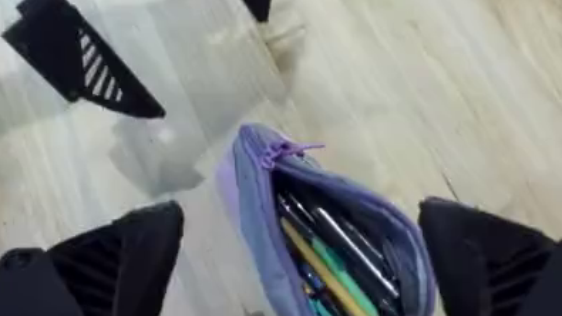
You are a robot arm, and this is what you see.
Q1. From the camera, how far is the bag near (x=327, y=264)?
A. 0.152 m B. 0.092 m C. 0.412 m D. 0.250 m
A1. C

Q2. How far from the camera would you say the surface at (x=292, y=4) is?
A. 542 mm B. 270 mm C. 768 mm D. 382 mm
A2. A

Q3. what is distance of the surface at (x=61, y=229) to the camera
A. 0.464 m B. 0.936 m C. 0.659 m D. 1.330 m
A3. A

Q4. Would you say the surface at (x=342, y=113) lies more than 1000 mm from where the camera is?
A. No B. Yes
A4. A

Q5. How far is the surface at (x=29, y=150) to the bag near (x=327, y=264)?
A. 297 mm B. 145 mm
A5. A

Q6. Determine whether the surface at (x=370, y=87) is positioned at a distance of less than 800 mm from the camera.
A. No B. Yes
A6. B

